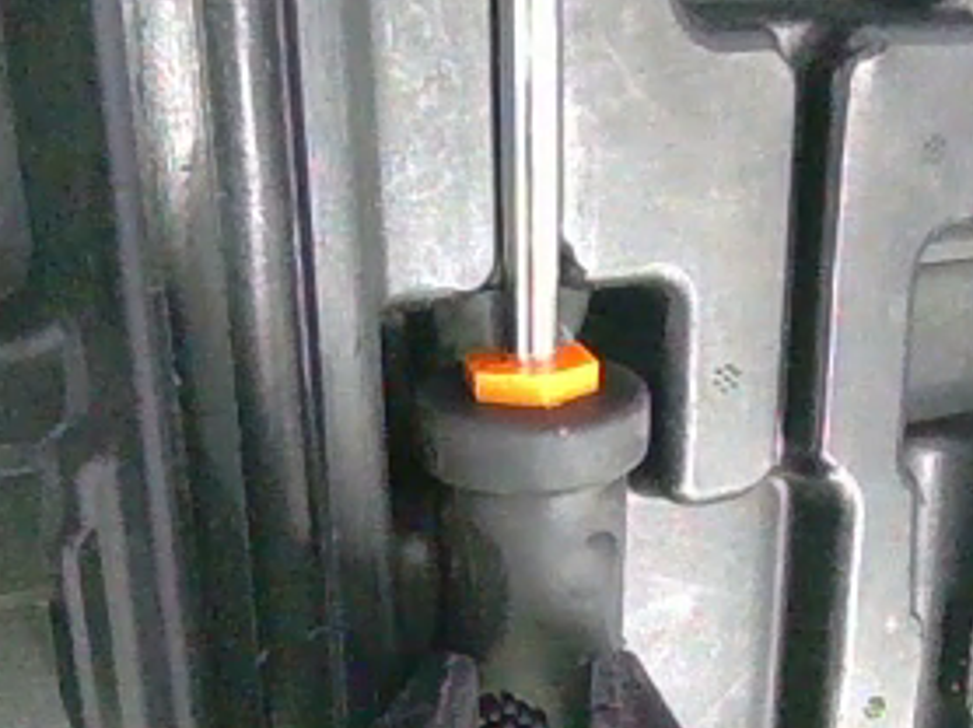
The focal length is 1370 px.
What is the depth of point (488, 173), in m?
0.13
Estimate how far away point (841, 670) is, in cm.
17.4
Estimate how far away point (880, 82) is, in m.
0.15
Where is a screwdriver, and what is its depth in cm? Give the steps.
Position in the image: (537, 432)
Opposite edges: (435, 379), (635, 379)
Size in pixels = 635 - 435 = 200 px
Real size ~ 2.0 cm
Depth = focal length * real size / size in pixels = 1370 * 2.0 / 200 = 13.7 cm
